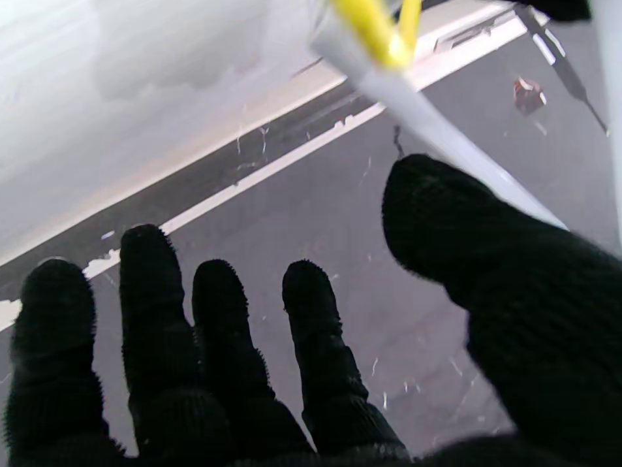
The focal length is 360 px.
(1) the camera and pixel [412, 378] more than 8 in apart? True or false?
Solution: True
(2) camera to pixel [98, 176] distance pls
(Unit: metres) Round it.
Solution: I'd estimate 0.33 m.
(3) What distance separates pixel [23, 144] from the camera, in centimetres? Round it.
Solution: 21 cm from the camera.
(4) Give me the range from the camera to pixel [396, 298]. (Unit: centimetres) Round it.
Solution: It's roughly 48 cm from the lens.
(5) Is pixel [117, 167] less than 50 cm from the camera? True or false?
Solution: True
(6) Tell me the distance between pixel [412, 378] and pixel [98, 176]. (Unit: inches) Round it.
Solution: I'd say 17 in.
